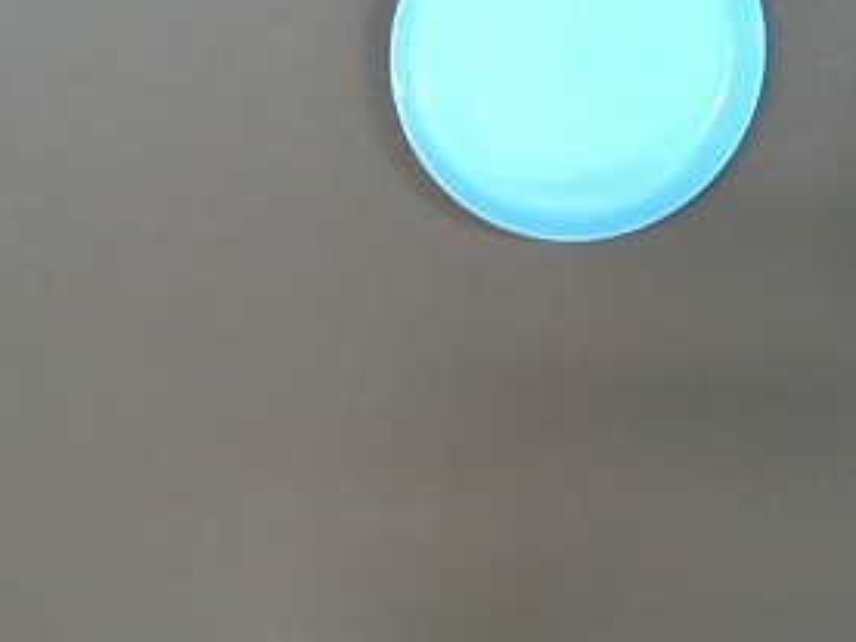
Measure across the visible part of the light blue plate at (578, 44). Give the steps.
True size ≈ 18.4 cm
Opposite edges: (392, 52), (764, 52)
Size in the image = 764 - 392 = 372 px
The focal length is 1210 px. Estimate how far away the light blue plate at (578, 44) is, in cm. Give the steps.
Distance from the camera = focal length · true size / size in the image = 1210 · 18.4 / 372 = 59.8 cm
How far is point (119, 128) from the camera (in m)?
0.634
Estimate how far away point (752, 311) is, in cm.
63.5
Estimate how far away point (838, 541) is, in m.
0.658
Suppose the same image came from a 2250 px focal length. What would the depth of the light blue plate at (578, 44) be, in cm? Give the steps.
Distance from the camera = focal length · true size / size in the image = 2250 · 18.4 / 372 = 111.3 cm
